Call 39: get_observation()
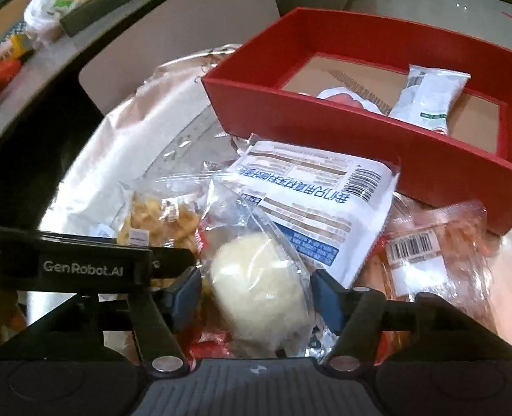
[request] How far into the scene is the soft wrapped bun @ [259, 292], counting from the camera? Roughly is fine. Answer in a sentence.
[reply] The distance between the lens and the soft wrapped bun @ [259, 292] is 125 millimetres.
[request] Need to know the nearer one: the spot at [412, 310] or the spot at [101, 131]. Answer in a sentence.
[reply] Of the spot at [412, 310] and the spot at [101, 131], the shallower in depth is the spot at [412, 310].
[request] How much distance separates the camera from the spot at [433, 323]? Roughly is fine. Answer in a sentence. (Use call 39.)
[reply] The spot at [433, 323] has a depth from the camera of 71 millimetres.
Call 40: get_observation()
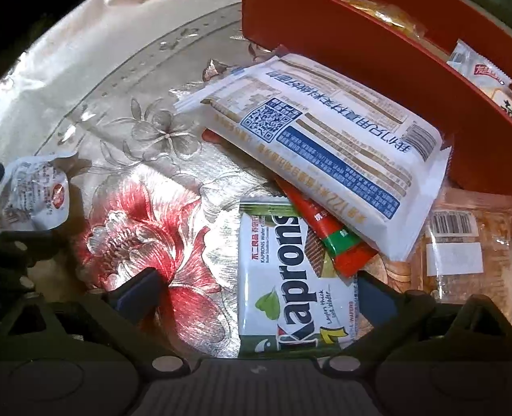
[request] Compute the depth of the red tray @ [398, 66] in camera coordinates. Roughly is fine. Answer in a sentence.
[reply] The camera is separated from the red tray @ [398, 66] by 154 millimetres.
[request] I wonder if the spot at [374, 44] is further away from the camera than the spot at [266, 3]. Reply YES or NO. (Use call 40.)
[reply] NO
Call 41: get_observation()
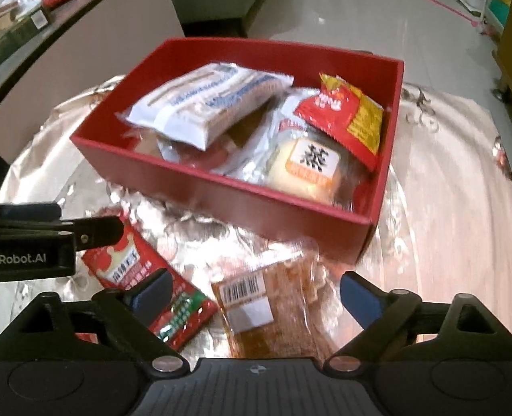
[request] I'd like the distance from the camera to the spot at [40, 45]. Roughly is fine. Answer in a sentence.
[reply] The spot at [40, 45] sits 339 millimetres from the camera.
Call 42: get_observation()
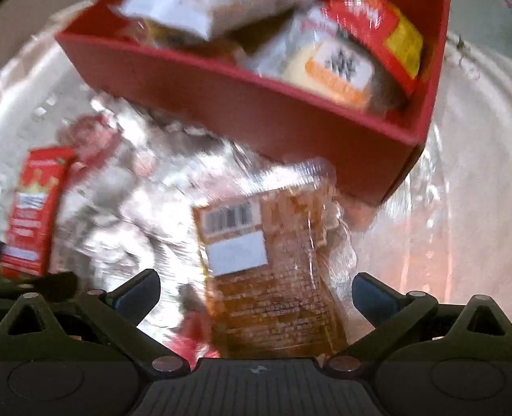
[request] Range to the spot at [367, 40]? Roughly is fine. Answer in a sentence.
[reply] The spot at [367, 40] is at a depth of 156 millimetres.
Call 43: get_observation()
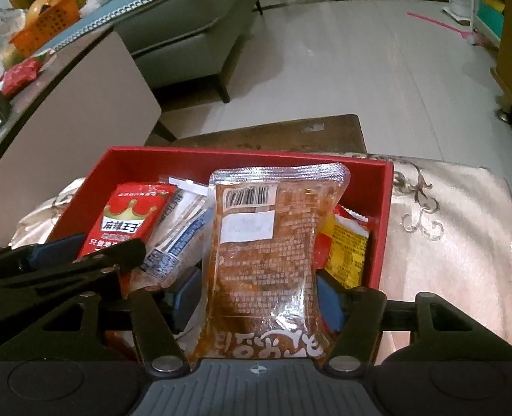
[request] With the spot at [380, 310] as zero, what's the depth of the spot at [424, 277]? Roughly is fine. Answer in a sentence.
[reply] The distance from the camera to the spot at [424, 277] exceeds that to the spot at [380, 310] by 127 millimetres.
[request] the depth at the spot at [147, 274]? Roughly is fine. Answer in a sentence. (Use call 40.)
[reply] Along the camera's viewing axis, the spot at [147, 274] is 121 millimetres out.
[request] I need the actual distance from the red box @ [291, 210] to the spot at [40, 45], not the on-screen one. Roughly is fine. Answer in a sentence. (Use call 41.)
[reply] The straight-line distance between the red box @ [291, 210] and the spot at [40, 45] is 480 millimetres.
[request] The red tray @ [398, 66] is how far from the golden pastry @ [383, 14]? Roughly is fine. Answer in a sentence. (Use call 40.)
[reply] The Euclidean distance from the golden pastry @ [383, 14] to the red tray @ [398, 66] measures 73 millimetres.
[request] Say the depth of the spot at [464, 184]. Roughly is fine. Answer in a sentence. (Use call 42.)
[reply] The camera is separated from the spot at [464, 184] by 173 millimetres.
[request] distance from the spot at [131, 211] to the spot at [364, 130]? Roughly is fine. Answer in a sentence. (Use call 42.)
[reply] Taking depth into account, the spot at [131, 211] and the spot at [364, 130] are 155 millimetres apart.
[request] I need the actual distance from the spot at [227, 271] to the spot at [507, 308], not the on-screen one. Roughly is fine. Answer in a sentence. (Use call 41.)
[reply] From the spot at [227, 271] to the spot at [507, 308] it is 245 millimetres.
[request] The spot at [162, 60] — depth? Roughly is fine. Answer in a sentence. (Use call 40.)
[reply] The photo places the spot at [162, 60] at a depth of 216 millimetres.
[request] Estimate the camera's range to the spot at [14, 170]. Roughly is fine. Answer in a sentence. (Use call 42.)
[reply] The distance between the lens and the spot at [14, 170] is 225 millimetres.
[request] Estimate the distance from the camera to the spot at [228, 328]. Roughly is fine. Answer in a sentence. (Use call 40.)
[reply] Along the camera's viewing axis, the spot at [228, 328] is 144 millimetres out.
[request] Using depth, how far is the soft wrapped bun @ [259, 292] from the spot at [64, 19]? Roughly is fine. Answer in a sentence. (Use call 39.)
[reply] A string stretched from the soft wrapped bun @ [259, 292] to the spot at [64, 19] would measure 574 millimetres.
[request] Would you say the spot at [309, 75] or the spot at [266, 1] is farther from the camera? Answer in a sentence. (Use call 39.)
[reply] Out of the spot at [309, 75] and the spot at [266, 1], the one further from the camera is the spot at [266, 1].
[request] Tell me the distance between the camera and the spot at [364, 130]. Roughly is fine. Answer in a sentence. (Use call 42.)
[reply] Seen from the camera, the spot at [364, 130] lies at a depth of 121 millimetres.
